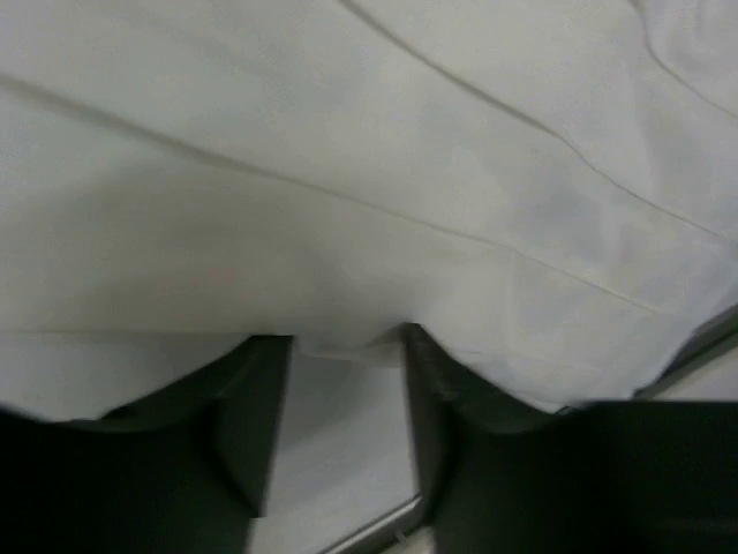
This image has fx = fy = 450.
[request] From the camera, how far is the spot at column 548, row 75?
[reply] 14.4 centimetres.
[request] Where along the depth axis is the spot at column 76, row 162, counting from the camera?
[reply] 10.8 centimetres.
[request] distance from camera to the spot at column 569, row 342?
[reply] 22.2 centimetres.
